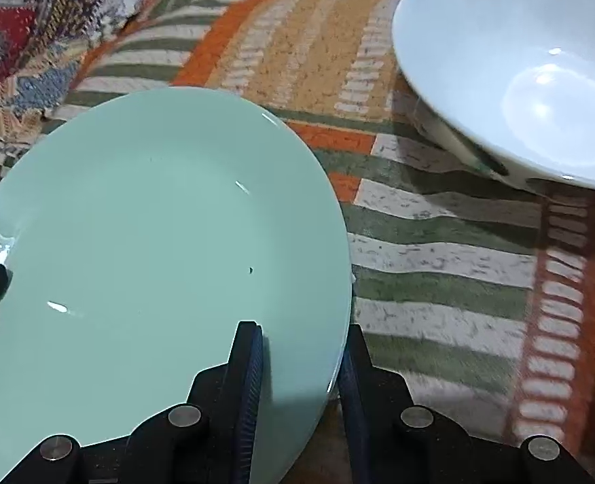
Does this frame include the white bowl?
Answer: yes
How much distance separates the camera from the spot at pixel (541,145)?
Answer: 15.3 cm
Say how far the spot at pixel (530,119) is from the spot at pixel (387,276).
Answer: 9.7 cm
